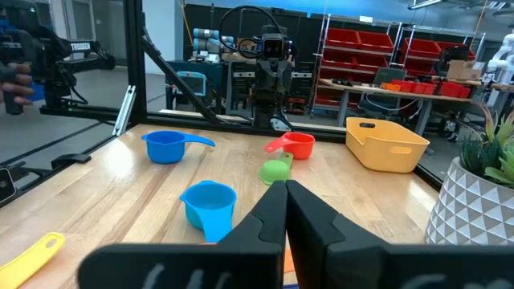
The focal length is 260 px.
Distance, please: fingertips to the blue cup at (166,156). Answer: 444 mm
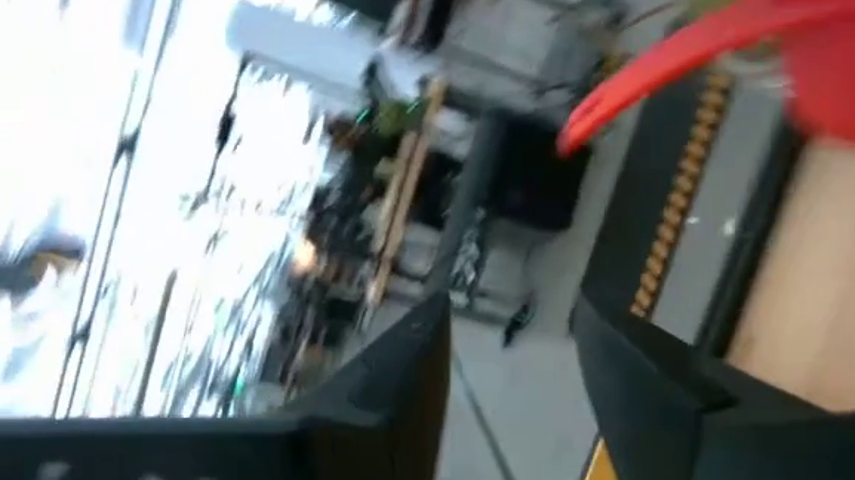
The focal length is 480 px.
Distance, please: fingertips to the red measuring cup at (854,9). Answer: 102 mm
